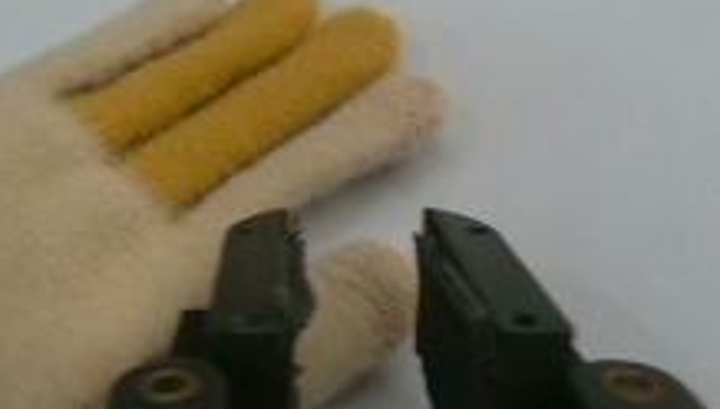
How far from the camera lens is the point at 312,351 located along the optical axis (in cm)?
10.2

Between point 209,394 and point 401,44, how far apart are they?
0.12m

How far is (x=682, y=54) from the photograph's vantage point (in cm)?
17.2

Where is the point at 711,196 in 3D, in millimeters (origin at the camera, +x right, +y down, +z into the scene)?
(70, -1, 151)

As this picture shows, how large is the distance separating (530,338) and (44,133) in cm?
9.5

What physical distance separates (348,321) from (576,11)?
0.368ft

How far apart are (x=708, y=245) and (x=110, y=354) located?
11.2cm

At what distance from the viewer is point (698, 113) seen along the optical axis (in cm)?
16.2

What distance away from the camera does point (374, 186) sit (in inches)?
5.89

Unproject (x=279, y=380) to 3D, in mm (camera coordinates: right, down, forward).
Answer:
(-8, 18, 73)

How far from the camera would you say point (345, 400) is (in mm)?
120

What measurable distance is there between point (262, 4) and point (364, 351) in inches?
3.25

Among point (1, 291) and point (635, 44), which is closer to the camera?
point (1, 291)

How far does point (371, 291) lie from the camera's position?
10.7 cm

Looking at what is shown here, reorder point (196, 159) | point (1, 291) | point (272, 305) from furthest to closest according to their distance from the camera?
point (196, 159) → point (1, 291) → point (272, 305)

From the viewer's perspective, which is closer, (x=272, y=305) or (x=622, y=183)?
(x=272, y=305)

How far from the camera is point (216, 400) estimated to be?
2.58 inches

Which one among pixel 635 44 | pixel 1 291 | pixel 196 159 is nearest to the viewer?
pixel 1 291

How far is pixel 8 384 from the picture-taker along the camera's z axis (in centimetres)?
9.2

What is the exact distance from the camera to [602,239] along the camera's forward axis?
0.14m

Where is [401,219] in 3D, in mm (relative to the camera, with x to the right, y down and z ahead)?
(8, 3, 145)

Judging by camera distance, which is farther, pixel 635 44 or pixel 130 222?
pixel 635 44

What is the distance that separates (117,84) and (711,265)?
11.8 centimetres
